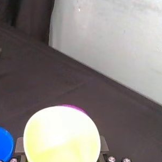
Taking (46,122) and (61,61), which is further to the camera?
(61,61)

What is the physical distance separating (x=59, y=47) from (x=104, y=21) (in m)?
0.321

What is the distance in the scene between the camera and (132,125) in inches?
17.31

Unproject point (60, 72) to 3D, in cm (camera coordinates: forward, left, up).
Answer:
(58.0, 5.7, 2.3)

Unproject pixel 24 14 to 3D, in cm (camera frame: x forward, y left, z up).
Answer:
(95.8, 25.8, 30.9)

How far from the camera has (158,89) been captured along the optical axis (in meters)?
0.799

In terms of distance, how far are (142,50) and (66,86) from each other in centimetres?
39.4

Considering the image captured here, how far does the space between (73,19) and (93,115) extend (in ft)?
2.141

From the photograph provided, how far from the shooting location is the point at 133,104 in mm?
503

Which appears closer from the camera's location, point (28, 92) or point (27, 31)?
point (28, 92)

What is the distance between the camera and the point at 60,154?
19.0cm

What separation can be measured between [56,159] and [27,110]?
24.7 centimetres

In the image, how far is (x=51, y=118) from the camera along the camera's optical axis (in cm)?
17.7

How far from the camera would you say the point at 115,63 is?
2.950 feet

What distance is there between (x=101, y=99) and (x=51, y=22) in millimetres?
721

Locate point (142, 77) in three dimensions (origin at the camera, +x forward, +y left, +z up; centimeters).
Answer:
(83.3, -22.3, 1.2)

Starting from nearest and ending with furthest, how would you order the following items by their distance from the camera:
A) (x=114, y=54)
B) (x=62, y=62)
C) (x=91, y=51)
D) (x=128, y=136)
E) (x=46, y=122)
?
(x=46, y=122) → (x=128, y=136) → (x=62, y=62) → (x=114, y=54) → (x=91, y=51)

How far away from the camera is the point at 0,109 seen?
409 mm

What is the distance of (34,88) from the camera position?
0.495 meters

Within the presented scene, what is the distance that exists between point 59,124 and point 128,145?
0.245m

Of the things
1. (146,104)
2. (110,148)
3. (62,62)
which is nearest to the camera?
(110,148)

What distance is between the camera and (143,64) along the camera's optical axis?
2.671 feet

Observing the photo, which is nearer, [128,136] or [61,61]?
[128,136]
